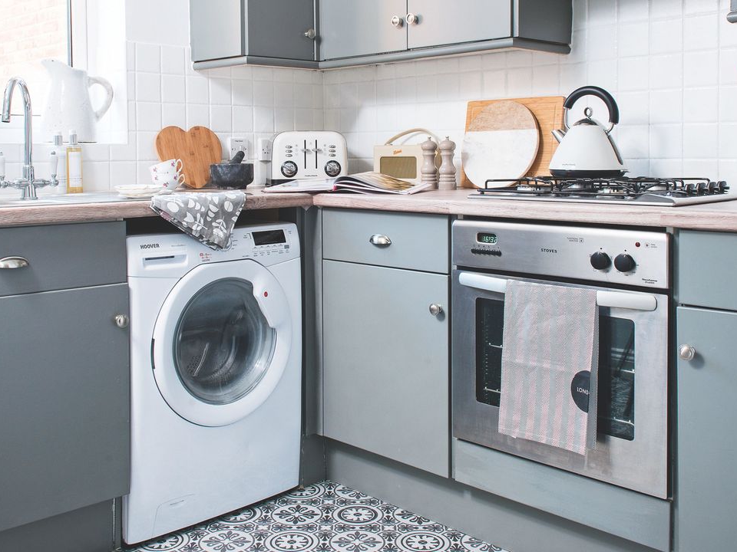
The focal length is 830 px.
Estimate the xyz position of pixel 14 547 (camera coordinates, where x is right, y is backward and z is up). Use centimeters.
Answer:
(-91, -212, -70)

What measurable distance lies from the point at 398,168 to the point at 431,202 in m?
0.83

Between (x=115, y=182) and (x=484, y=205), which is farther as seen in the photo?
(x=115, y=182)

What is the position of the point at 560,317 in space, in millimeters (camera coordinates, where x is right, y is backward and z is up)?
(456, -1969, -99)

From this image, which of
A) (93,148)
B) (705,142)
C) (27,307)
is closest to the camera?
(27,307)

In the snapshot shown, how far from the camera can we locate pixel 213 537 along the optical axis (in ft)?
7.80

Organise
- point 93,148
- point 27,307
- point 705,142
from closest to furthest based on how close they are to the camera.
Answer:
1. point 27,307
2. point 705,142
3. point 93,148

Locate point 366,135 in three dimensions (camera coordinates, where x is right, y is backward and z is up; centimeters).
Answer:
(-1, -333, 56)

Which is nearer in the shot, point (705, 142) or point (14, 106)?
point (705, 142)

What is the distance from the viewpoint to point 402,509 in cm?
257

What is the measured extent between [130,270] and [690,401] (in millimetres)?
1415

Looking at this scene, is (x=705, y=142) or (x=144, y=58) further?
(x=144, y=58)

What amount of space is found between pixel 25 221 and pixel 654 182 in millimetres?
1582

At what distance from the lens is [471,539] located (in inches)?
93.0

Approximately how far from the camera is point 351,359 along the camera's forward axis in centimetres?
259

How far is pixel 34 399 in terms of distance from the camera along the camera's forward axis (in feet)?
6.67

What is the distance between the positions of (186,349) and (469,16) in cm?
131

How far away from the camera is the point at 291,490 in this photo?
107 inches

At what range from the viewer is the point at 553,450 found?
6.72ft

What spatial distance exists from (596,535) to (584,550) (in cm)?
6

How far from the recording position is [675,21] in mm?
2400

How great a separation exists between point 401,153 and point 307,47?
53 cm

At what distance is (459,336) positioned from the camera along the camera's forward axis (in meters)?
2.25
